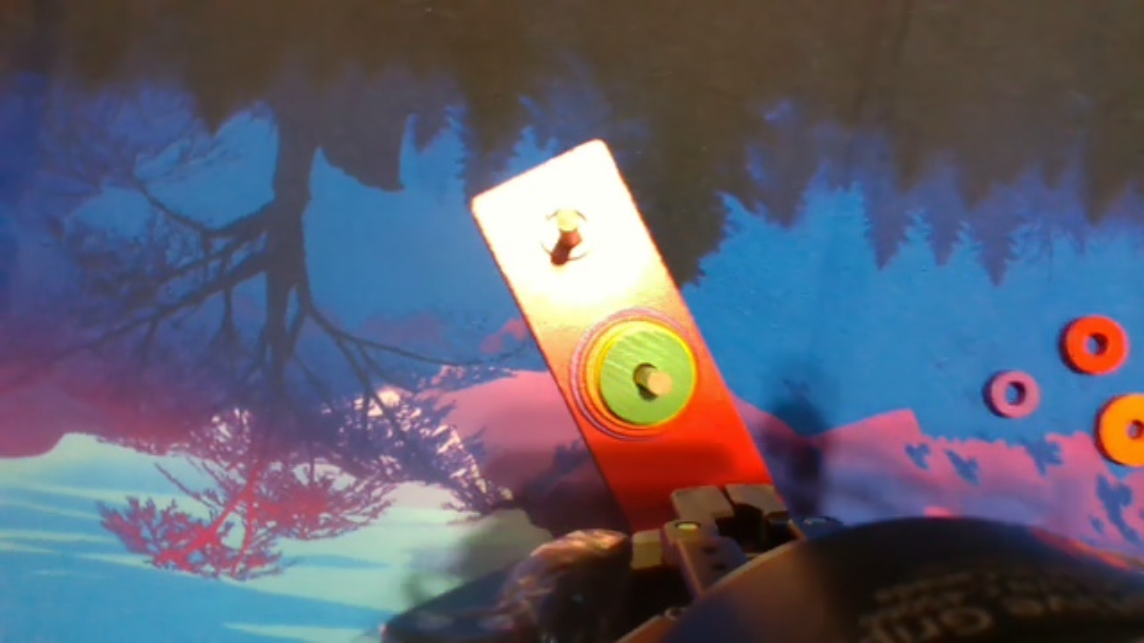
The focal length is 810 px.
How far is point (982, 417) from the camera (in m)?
0.33
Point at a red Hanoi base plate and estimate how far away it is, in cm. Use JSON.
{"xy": [597, 286], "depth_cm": 31.9}
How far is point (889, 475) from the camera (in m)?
0.33
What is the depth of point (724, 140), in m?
0.33
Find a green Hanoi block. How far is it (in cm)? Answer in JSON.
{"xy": [646, 358], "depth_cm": 28.3}
